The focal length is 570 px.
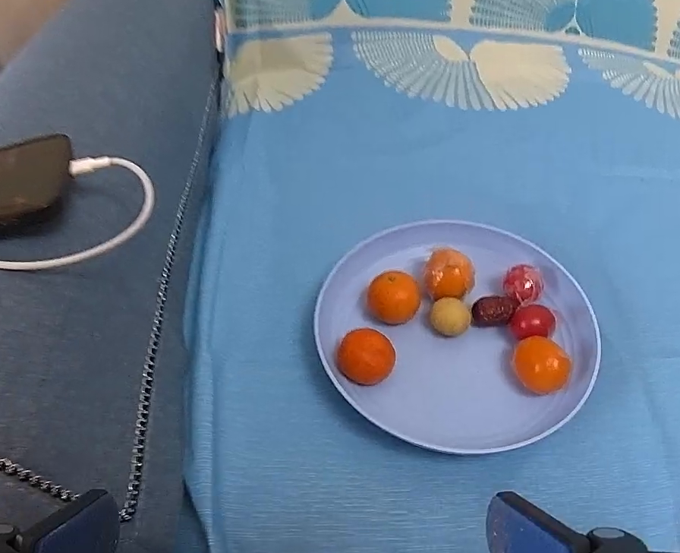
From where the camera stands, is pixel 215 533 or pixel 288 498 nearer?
pixel 215 533

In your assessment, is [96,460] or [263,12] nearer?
[96,460]

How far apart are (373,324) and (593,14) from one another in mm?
578

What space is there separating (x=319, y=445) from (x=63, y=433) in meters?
0.165

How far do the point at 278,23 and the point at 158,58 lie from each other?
0.233 m

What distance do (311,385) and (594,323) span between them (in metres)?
0.207

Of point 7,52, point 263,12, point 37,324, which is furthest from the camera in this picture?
point 7,52

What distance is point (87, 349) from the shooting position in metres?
0.278

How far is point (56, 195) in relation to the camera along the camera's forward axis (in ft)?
0.906

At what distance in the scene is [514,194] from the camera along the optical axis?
513 mm

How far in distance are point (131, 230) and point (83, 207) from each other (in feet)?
0.169

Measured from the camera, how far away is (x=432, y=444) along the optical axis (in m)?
0.326

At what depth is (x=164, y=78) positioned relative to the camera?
1.545 ft

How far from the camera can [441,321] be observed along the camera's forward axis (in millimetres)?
396

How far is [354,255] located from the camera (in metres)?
0.429

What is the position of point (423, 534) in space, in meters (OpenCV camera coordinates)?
(0.051, 0.152, 0.309)

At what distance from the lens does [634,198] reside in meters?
0.507

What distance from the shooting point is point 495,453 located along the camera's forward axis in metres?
0.340

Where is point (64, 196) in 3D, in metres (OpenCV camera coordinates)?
(-0.162, -0.052, 0.306)

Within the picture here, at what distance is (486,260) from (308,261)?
14.3 centimetres

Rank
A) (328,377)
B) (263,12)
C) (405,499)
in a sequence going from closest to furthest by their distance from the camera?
(405,499) < (328,377) < (263,12)

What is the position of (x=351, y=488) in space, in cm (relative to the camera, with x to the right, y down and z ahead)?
(0.8, 12.9, 32.9)

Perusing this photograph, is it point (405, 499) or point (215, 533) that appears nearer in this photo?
point (215, 533)
